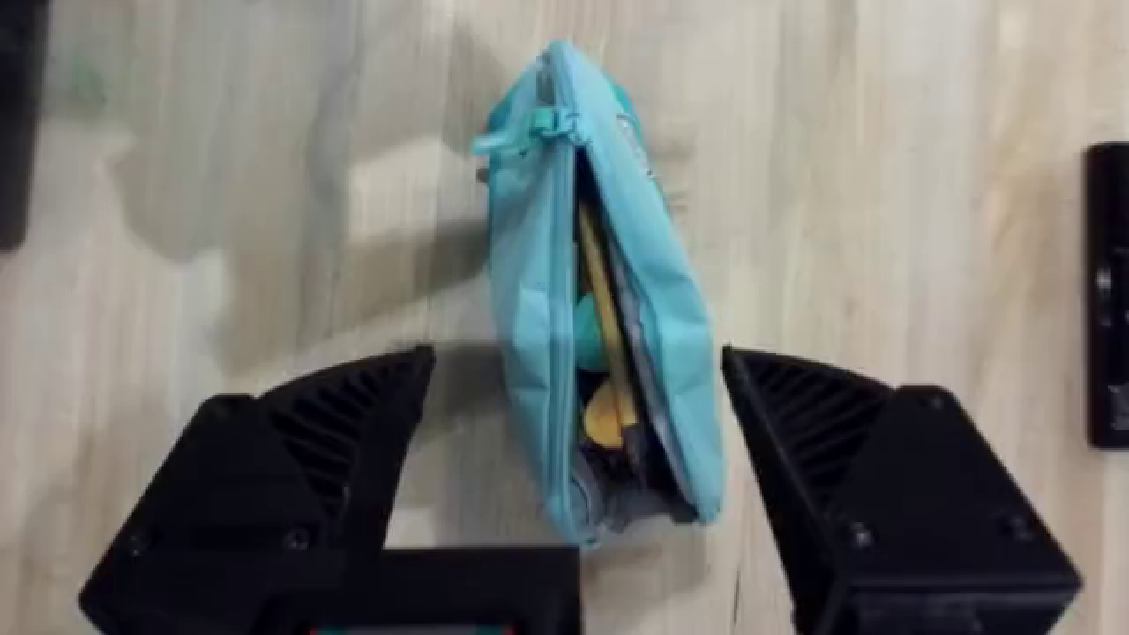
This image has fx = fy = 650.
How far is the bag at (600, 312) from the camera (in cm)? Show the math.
True size ≈ 22.5 cm
Edge pixels: (554, 43), (635, 517)
Size in pixels = √((635 − 554)² + (517 − 43)²) = 481 px
Distance from the camera = focal length × true size ÷ size in pixels = 650 × 22.5 ÷ 481 = 30.4 cm
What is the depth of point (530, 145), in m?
0.28
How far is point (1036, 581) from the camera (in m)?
0.10
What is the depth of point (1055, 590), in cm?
10.0
